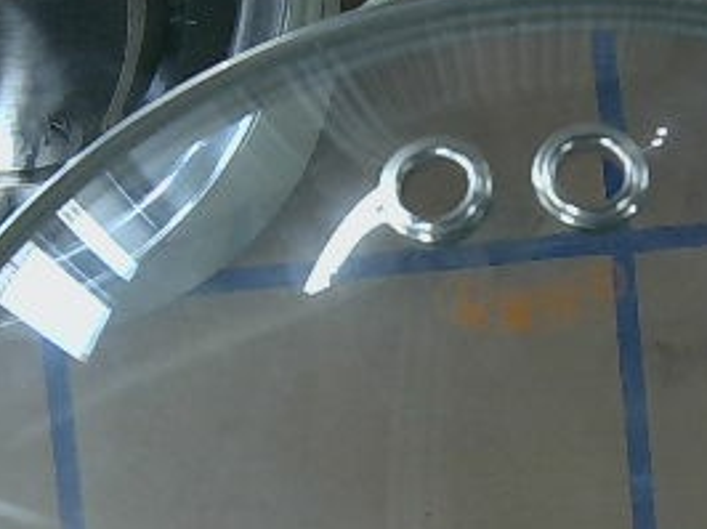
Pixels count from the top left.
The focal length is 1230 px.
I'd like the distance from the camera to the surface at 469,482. 41.9 cm.
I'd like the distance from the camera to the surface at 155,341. 22.6 cm.
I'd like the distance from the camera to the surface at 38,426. 21.5 cm.
